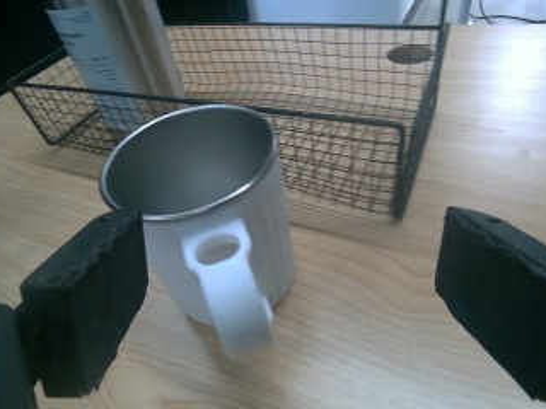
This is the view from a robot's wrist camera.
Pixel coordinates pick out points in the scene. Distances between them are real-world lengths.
<question>The spot at (340, 334) from the spot at (31, 288), distance?</question>
<answer>18.0 cm</answer>
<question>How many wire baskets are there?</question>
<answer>There is one wire basket.</answer>
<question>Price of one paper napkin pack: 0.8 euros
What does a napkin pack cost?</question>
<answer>0.8 euros</answer>
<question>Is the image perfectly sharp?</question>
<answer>No, the image looks somewhat soft and grainy.</answer>
<question>How far are the handle at (229, 283) and the mug at (217, 230) from each other?</question>
<answer>2.4 cm</answer>
<question>The mug at (217, 230) and the spot at (31, 288): which is further from the camera?</question>
<answer>the mug at (217, 230)</answer>
<question>For this image, determine the depth of the handle at (229, 283).</question>
<answer>13.6 cm</answer>
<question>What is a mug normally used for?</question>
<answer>A mug is normally used for drinking beverages such as coffee or tea.</answer>
